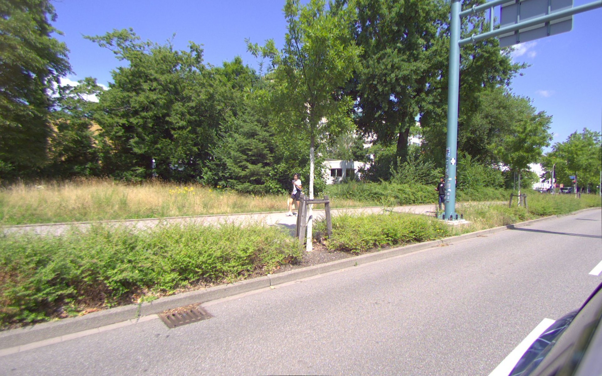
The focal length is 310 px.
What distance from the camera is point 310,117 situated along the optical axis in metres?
6.43

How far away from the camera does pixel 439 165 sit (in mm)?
23966

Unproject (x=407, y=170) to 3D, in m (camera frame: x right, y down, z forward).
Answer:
(7.63, -0.92, 21.44)

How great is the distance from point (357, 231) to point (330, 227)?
643mm

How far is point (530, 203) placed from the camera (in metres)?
16.0

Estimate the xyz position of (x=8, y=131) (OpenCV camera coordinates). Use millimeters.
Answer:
(-12269, -2166, 13249)

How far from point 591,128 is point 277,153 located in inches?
2838

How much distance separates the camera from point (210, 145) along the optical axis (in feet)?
70.6

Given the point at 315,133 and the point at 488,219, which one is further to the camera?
the point at 488,219

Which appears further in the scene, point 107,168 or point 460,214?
point 107,168

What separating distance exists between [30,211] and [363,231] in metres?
8.92

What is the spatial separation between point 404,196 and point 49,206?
661 inches

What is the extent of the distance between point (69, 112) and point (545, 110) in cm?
4130

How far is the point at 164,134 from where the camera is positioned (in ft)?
74.6

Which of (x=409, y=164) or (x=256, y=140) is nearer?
(x=256, y=140)

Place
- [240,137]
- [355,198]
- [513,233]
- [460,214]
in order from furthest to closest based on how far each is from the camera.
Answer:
[240,137] → [355,198] → [460,214] → [513,233]

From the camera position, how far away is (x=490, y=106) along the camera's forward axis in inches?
1169

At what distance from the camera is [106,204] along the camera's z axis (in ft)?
33.3

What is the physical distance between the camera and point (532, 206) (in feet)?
51.2

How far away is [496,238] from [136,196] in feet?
39.7

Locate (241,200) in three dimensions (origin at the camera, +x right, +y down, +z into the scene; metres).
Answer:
(-2.49, 0.70, 13.90)

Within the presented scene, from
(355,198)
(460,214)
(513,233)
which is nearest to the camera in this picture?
(513,233)

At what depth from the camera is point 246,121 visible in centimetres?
1851
